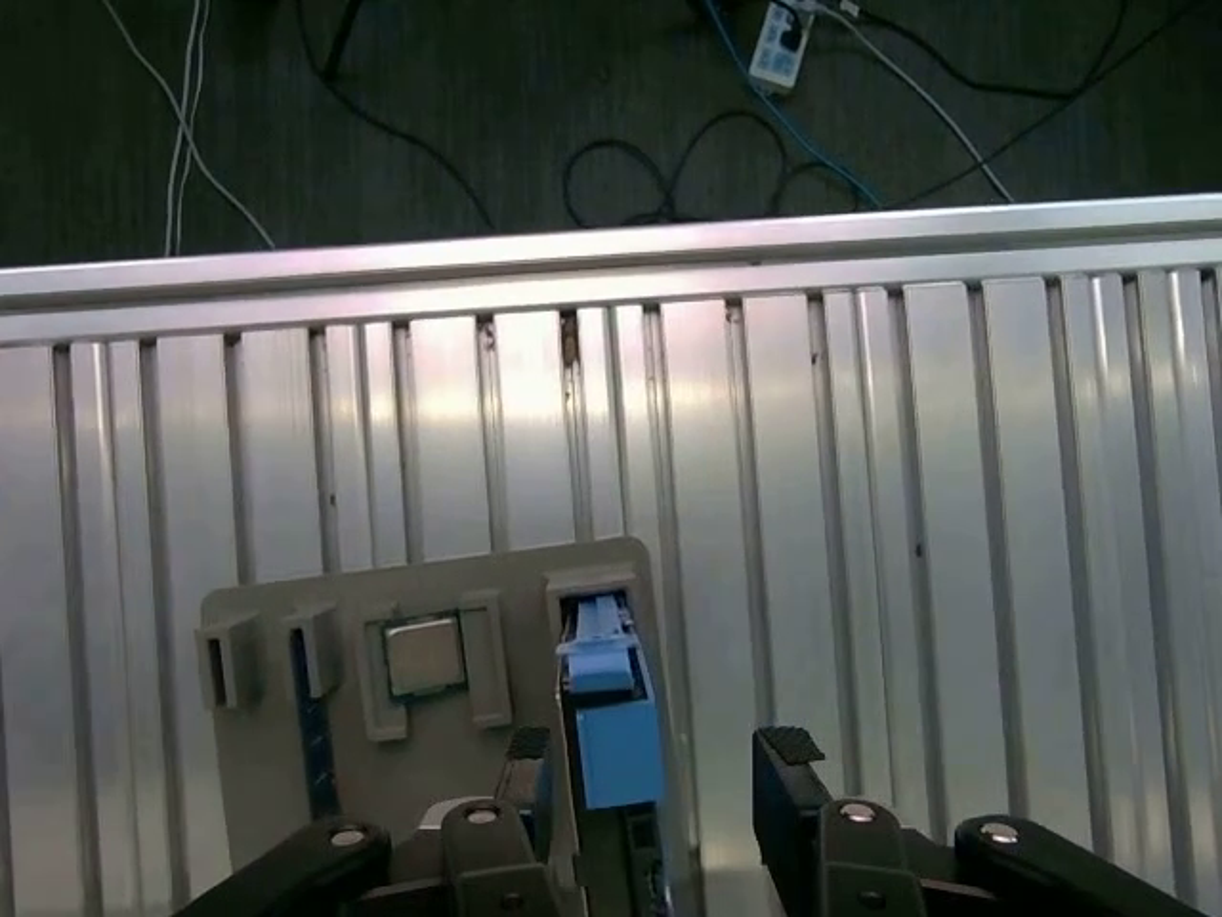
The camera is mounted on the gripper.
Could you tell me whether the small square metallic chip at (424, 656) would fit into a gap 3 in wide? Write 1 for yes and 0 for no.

1

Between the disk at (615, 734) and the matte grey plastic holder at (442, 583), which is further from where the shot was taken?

The matte grey plastic holder.

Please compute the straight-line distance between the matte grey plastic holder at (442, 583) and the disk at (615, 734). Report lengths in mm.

They're about 169 mm apart.

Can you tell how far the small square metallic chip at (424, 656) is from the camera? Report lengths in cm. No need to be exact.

Close to 34 cm.

